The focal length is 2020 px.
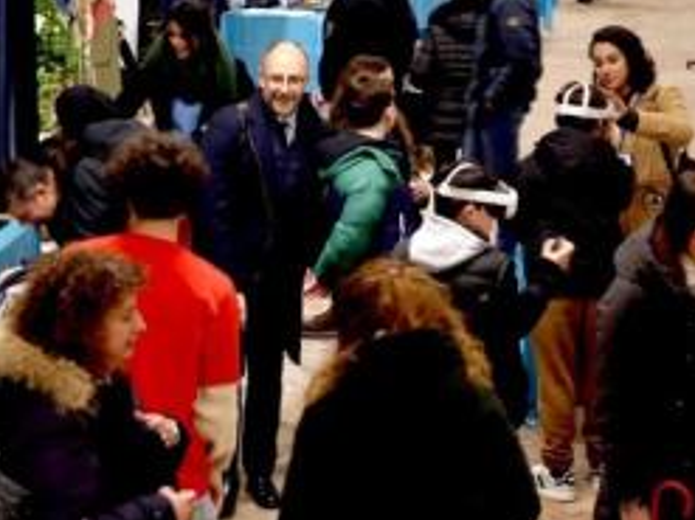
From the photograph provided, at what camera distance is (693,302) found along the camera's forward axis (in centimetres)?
544

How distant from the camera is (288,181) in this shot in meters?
7.50

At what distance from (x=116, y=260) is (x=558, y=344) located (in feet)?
11.5

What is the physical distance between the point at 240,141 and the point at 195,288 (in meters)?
2.01

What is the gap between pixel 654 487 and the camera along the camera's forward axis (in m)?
5.41

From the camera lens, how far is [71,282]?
4.43 meters

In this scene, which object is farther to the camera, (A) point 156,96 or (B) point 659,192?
(A) point 156,96

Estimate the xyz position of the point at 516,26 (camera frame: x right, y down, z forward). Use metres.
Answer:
(0.87, -1.21, 10.53)

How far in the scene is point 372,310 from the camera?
4.41 metres

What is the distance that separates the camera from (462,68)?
1126 centimetres

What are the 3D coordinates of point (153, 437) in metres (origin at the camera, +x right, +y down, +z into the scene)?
(-0.45, 0.42, 4.70)

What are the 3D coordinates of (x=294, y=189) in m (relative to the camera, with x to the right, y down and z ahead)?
(-0.20, -0.26, 7.51)

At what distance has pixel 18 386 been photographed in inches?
174

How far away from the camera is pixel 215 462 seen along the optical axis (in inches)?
223

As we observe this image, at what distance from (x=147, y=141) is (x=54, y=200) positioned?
1.82 metres

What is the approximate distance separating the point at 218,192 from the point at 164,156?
193cm

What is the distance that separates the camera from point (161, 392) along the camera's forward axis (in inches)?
217

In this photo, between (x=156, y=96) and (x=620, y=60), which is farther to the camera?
(x=156, y=96)

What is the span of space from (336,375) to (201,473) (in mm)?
1319

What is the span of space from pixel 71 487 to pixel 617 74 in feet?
13.8
